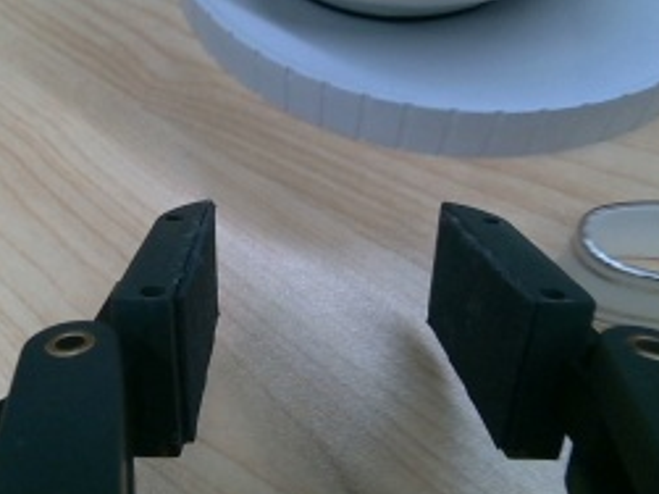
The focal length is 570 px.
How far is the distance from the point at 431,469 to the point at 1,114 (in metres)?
0.14

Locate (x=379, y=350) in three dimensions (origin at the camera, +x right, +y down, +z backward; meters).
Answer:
(0.010, 0.021, -0.116)

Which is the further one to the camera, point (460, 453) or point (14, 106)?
point (14, 106)

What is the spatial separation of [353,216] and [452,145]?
30 millimetres

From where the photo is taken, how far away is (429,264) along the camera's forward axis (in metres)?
0.13

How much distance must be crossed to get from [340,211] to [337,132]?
24 millimetres

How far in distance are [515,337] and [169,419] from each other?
4.6 centimetres

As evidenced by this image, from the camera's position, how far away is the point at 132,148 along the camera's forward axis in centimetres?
14.0

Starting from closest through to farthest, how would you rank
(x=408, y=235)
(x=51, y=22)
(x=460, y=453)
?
1. (x=460, y=453)
2. (x=408, y=235)
3. (x=51, y=22)

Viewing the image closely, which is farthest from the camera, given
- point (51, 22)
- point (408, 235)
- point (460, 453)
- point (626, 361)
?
point (51, 22)

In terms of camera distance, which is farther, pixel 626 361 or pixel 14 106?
pixel 14 106

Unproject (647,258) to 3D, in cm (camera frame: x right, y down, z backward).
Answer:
(6.9, 0.2, -13.1)

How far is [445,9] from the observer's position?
13.9 cm

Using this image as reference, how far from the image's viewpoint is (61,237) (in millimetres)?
126

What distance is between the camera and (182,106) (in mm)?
148

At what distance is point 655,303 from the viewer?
0.403 ft

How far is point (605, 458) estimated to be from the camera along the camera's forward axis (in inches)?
2.64

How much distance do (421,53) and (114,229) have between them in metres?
0.09

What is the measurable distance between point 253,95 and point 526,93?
68 mm

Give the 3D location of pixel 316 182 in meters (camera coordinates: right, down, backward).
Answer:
(-0.003, -0.015, -0.137)

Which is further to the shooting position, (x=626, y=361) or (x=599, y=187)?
(x=599, y=187)

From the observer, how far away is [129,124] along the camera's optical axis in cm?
14.4

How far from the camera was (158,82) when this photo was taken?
0.498 ft
